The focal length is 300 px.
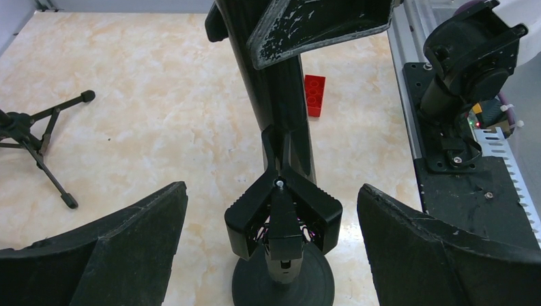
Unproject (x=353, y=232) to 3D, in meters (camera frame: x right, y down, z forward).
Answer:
(0.099, 0.094, 0.350)

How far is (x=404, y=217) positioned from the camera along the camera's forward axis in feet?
0.323

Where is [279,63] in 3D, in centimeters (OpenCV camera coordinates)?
(0.5, -4.8, 15.7)

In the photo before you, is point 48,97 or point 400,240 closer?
point 400,240

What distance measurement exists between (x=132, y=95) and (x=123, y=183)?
0.160 m

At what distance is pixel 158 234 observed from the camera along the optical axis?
0.373ft

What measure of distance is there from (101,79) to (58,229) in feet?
0.849

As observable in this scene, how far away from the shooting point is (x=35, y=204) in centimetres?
37.9

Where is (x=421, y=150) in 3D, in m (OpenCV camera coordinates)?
(0.205, -0.003, 0.398)

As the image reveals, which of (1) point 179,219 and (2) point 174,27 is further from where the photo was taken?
(2) point 174,27

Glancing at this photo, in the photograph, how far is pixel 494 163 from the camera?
0.383 meters

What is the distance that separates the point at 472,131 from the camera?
16.28 inches

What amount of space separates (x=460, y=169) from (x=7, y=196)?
0.597 m

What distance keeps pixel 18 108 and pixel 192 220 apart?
364 millimetres

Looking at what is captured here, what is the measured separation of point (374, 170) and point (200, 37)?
388 mm

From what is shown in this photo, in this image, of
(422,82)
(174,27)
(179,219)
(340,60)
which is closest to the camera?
(179,219)

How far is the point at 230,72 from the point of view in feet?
1.619

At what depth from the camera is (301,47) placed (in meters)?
0.146

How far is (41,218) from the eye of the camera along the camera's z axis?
1.212ft

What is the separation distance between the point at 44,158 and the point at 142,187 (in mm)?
162

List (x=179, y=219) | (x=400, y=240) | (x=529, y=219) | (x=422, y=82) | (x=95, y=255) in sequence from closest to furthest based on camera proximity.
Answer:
(x=95, y=255), (x=400, y=240), (x=179, y=219), (x=529, y=219), (x=422, y=82)

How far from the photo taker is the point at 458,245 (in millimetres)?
74

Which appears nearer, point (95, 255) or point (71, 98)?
point (95, 255)
